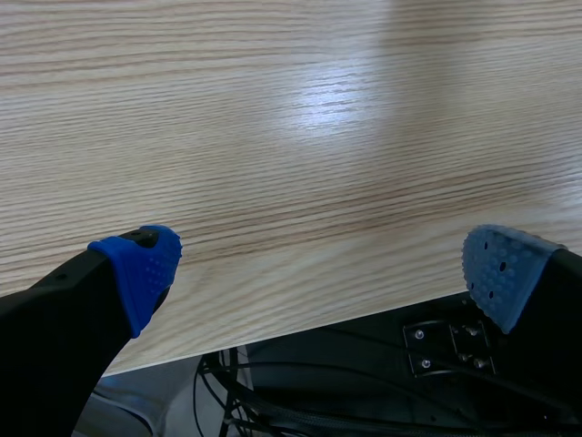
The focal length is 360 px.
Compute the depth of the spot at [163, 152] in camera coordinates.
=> about 6.1 inches
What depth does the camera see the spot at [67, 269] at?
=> about 3.1 inches
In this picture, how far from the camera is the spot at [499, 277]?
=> about 3.7 inches
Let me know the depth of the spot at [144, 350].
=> about 5.7 inches
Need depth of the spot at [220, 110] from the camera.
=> about 6.4 inches
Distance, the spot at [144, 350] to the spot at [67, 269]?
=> about 3.1 inches
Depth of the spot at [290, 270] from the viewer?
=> about 6.2 inches
